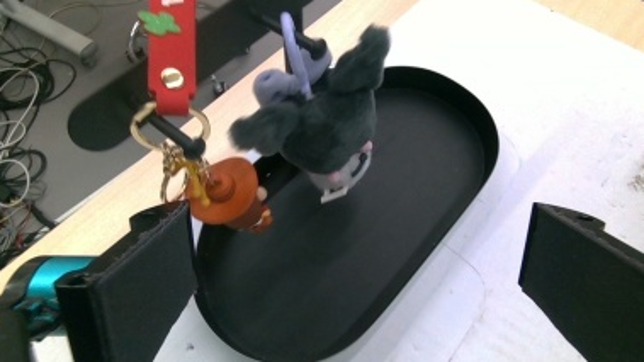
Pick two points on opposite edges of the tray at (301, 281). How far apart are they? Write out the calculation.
Real size: about 29.9 cm
Edge pixels: (231, 344), (450, 79)
Size in the image = sqrt((450 - 231)^2 + (344 - 79)^2) = 344 px
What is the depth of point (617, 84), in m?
0.379
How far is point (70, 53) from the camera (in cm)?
126.7
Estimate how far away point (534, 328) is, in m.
0.277
